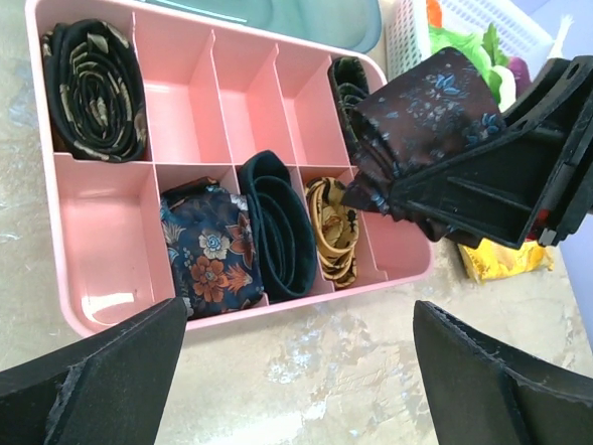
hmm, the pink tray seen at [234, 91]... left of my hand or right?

left

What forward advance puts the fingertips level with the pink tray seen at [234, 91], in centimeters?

29.6

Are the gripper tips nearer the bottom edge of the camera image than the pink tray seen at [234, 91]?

yes

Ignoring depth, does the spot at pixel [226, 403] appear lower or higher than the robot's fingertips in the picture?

lower

